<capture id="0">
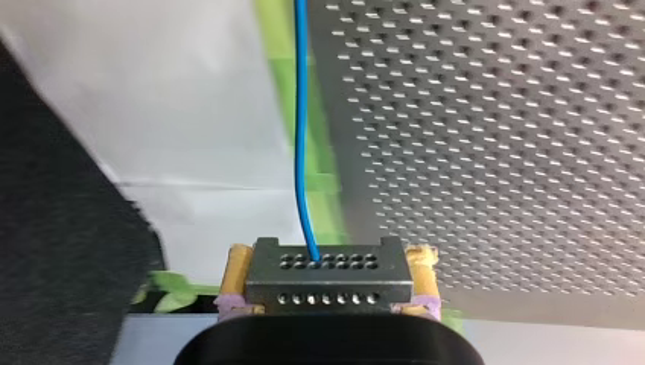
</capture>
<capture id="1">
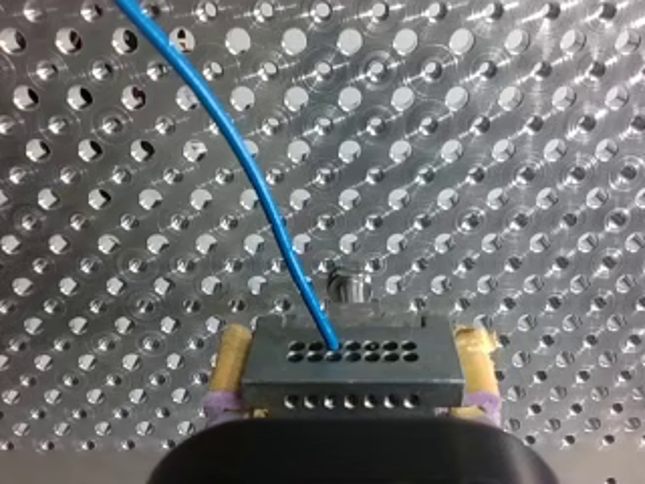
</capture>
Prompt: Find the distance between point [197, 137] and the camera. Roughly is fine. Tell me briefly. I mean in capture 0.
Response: The picture puts point [197, 137] at a depth of 49 cm.

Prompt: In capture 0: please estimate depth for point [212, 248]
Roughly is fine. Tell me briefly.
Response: Along the camera's viewing axis, point [212, 248] is 63 cm out.

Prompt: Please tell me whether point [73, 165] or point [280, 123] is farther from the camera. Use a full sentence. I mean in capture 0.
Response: Between point [280, 123] and point [73, 165], the one that lies farther from the camera is point [73, 165].

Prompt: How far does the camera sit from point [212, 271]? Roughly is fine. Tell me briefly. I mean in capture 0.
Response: Point [212, 271] has a depth from the camera of 67 cm.

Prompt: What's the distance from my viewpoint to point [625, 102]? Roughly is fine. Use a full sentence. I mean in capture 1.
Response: As far as I can tell, point [625, 102] is 23 cm from the camera.

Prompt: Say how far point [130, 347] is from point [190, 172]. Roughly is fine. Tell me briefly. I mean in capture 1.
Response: The estimated distance from point [190, 172] to point [130, 347] is 9 cm.

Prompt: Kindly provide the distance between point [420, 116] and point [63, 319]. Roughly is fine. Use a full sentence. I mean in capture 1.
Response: The vector from point [420, 116] to point [63, 319] has a length of 18 cm.

